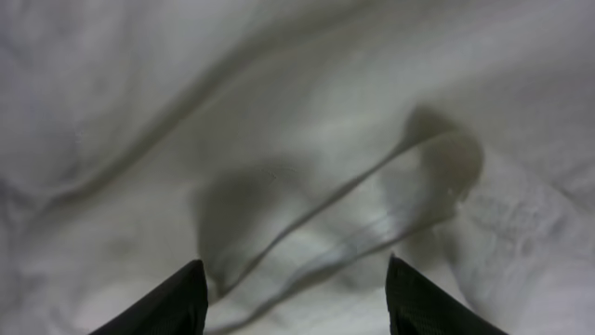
Compare the depth of point (x=342, y=273) and point (x=352, y=72). Which is farther?
The farther one is point (x=342, y=273).
Compare the depth of point (x=384, y=219) and point (x=467, y=33). Which is farther?
The farther one is point (x=384, y=219).
how far away is point (x=306, y=28) from the camera in this shot
Roughly is fine.
Its depth is about 8 centimetres.
Is the camera more than 5 centimetres away from point (x=15, y=130)? Reply YES or NO.
YES
How far does point (x=467, y=33) sit from point (x=342, y=273)? Roughly is fine.
Estimated: 8 centimetres.
What's the camera depth reading for point (x=59, y=156)? Roughly is fine.
Somewhere near 9 centimetres.
So how far is point (x=59, y=156) from point (x=384, y=219)? Roughly is fine.
roughly 10 centimetres
